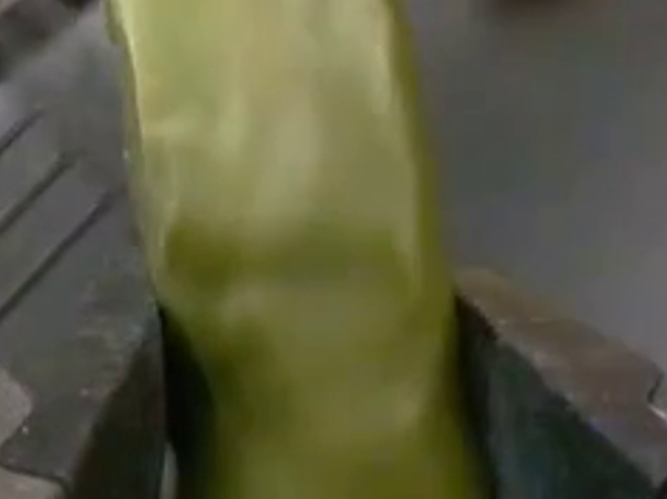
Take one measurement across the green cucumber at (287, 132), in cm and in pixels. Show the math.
Physical size ≈ 2.8 cm
Opposite edges: (129, 157), (418, 112)
Size in pixels = √((418 - 129)² + (157 - 112)²) = 292 px
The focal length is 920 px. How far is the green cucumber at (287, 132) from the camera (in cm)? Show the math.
Depth = focal length × physical size / size in pixels = 920 × 2.8 / 292 = 8.8 cm
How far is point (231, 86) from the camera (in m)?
0.09
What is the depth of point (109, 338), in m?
0.08
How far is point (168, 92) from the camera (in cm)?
8.9
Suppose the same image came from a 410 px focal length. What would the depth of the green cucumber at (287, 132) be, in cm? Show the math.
Depth = focal length × physical size / size in pixels = 410 × 2.8 / 292 = 3.9 cm
